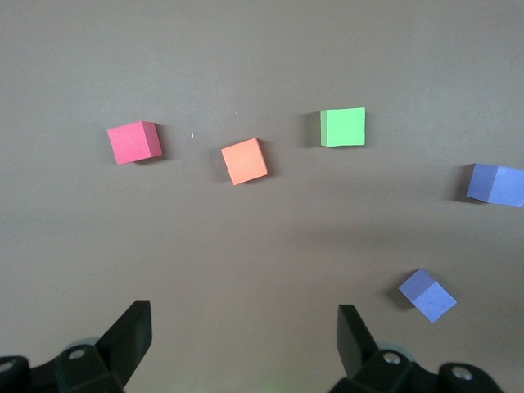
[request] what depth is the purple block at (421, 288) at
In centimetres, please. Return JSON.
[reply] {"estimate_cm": 56.6}
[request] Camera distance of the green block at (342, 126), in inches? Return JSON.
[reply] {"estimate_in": 20.0}
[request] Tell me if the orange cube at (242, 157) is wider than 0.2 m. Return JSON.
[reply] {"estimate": false}
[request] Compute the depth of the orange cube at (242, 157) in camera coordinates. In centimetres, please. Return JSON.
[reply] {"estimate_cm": 51.3}
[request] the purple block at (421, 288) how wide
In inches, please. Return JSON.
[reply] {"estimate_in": 2.2}
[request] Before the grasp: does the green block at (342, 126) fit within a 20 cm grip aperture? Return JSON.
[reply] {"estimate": true}
